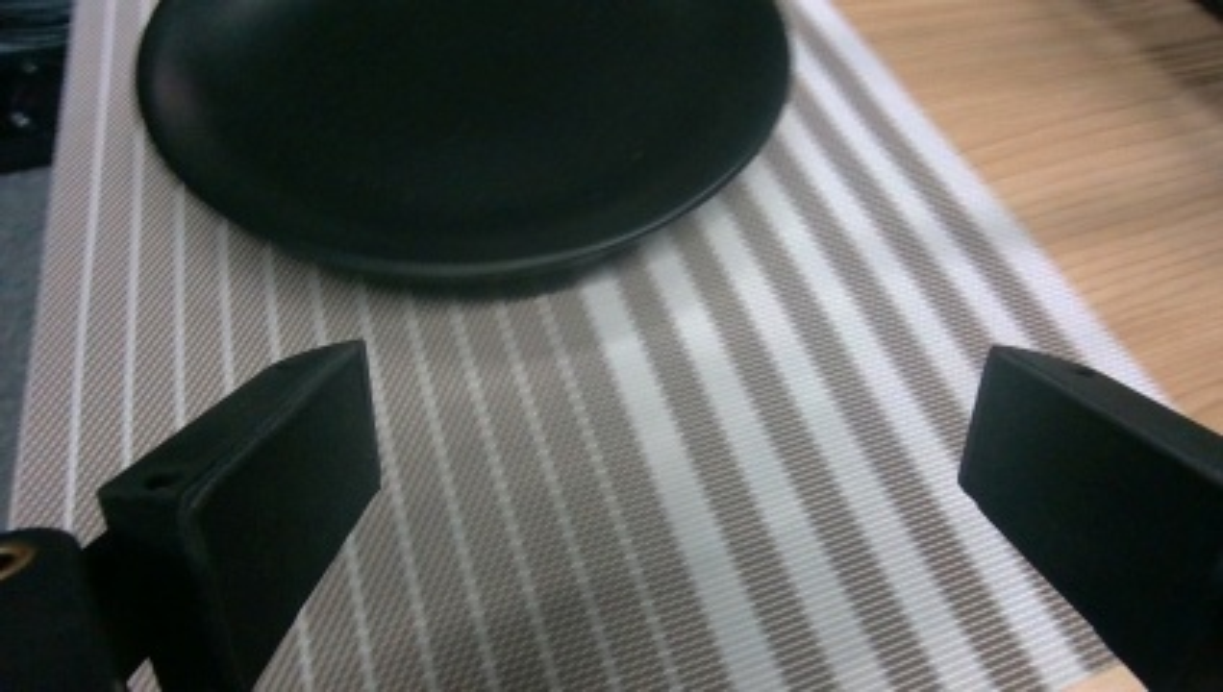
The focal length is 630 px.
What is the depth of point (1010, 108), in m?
0.24
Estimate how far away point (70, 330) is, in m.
0.18
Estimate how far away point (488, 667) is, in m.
0.14
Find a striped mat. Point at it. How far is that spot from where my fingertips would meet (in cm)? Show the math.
Where the fingertips would meet: at (664, 388), depth ~ 11.4 cm
Striped mat: at (693, 477), depth ~ 16.4 cm
Forward = object depth - fingertip depth = 16.4 - 11.4 = 5.0 cm
Right of the fingertips ~ 1.2 cm
Down from the fingertips ~ 2.7 cm
Total distance = sqrt(forward**2 + right**2 + down**2) = sqrt(5.0**2 + 1.2**2 + 2.7**2) = 5.8 cm
